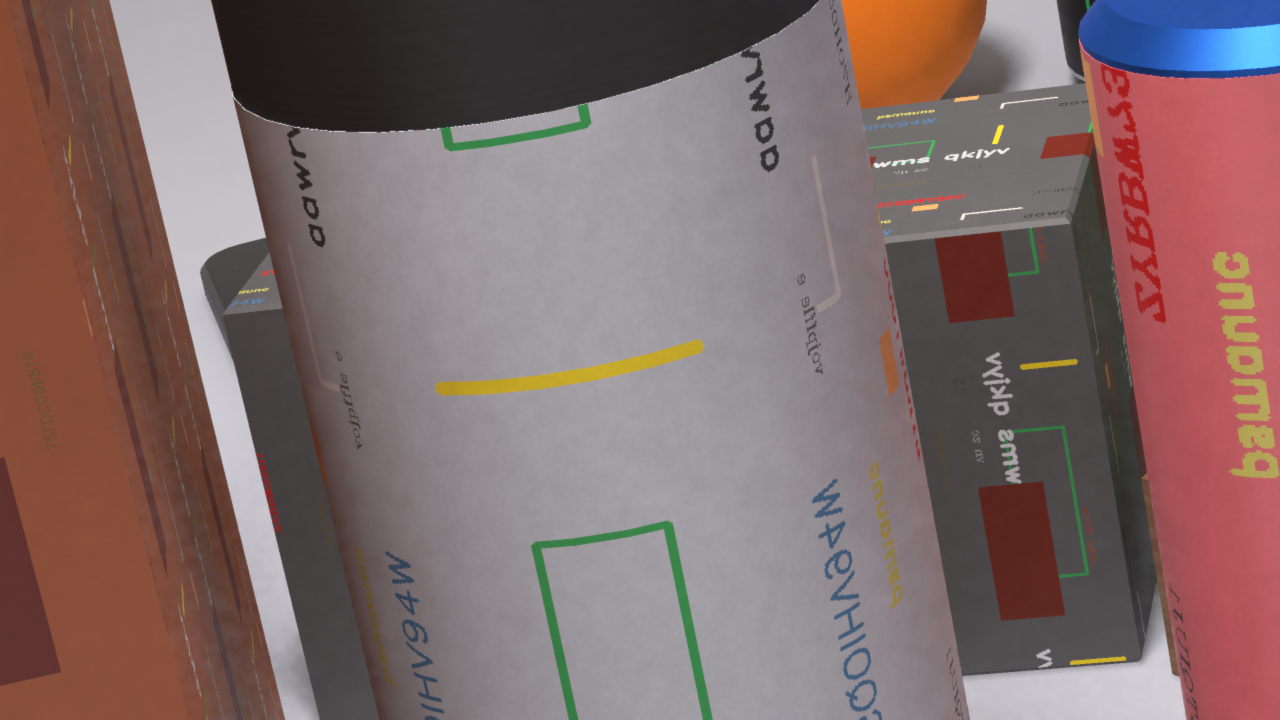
checking depth order, pixel 999,634 or pixel 680,563 nearer the camera?
Pixel 680,563.
Taking depth into account, what's the distance between pixel 565,656 and pixel 597,552?
1.5 centimeters.
Is pixel 565,656 out past 80 centimeters from the camera?
No.
Compared with pixel 1225,483, is pixel 59,158 closer to the camera?
Yes.
From the camera's point of view, is pixel 182,495 more than 40 centimeters away?
Yes.
Estimate how far from the lens pixel 597,552 is.
50.1 centimeters.
Estimate the distance that separates pixel 1225,483 and pixel 999,634.
13.0 centimeters.
